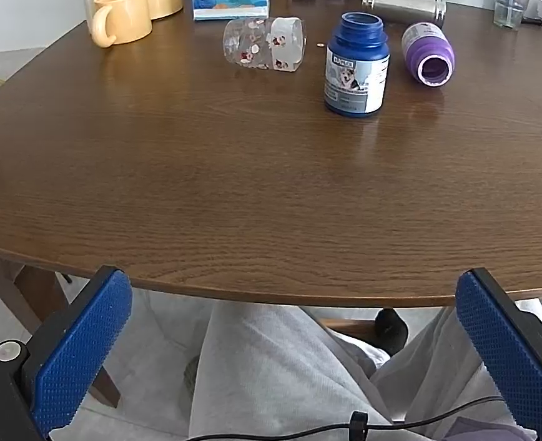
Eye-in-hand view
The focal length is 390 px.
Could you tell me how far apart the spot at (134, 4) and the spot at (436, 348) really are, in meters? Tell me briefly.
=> The distance is about 0.658 m.
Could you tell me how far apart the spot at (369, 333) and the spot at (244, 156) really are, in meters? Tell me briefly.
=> The distance is about 0.673 m.
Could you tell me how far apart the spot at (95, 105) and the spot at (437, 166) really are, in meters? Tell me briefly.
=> The distance is about 0.381 m.
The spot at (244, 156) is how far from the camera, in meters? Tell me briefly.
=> Approximately 0.340 m.
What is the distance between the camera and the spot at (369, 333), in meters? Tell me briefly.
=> Roughly 0.869 m from the viewpoint.
